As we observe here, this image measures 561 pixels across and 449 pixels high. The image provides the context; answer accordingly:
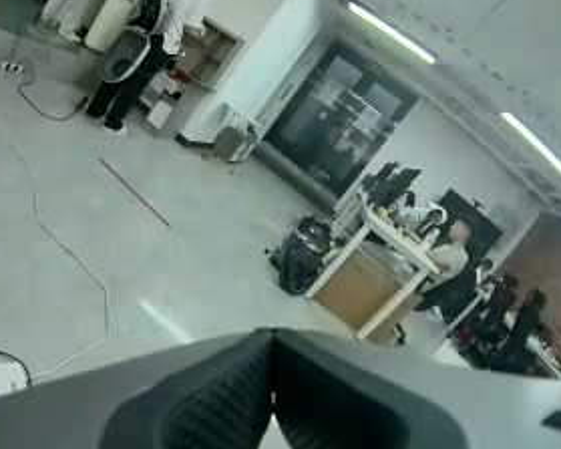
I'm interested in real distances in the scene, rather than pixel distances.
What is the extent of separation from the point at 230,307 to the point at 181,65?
8.392 feet

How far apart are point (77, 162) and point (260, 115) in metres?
3.298

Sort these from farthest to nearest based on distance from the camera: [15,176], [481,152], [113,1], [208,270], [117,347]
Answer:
[481,152], [113,1], [208,270], [15,176], [117,347]

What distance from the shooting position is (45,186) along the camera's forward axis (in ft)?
4.036

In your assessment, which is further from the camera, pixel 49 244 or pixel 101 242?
pixel 101 242

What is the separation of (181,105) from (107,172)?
4.362 feet

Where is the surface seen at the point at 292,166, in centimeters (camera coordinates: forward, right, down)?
(452.8, 18.7, -87.9)

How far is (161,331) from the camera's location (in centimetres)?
113.3

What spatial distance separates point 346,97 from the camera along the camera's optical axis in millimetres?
4200

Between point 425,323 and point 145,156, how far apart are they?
359.7 centimetres

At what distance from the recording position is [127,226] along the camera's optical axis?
147.2cm

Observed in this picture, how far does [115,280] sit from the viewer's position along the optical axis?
1.156 meters

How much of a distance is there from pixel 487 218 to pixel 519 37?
2763 millimetres

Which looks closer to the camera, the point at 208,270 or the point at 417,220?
the point at 208,270

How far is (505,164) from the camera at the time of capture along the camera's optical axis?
152.52 inches

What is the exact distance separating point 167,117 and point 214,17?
121.4 centimetres

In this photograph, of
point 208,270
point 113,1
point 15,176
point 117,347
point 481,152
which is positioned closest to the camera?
point 117,347

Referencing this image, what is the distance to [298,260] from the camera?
2112 millimetres

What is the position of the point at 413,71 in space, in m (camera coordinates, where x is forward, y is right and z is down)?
(3.911, 1.983, -2.190)

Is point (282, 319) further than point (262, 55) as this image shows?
No

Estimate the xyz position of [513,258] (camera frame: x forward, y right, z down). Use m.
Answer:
(4.258, 3.710, 0.645)

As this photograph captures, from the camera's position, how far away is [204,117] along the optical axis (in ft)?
9.929

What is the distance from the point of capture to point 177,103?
8.721 ft
